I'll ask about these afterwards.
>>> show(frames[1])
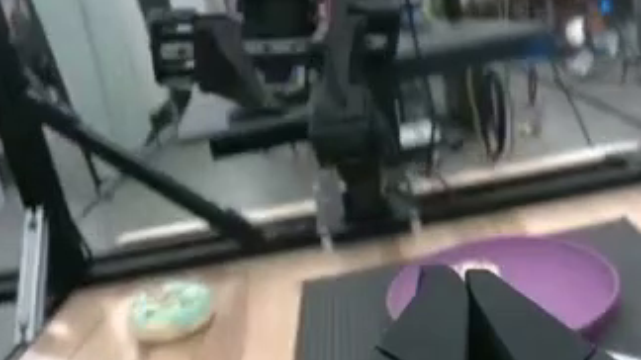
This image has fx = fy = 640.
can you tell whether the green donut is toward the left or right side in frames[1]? left
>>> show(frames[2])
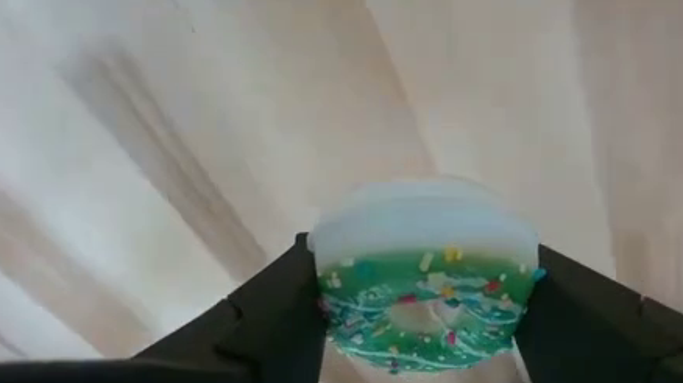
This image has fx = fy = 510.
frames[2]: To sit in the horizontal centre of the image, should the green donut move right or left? left
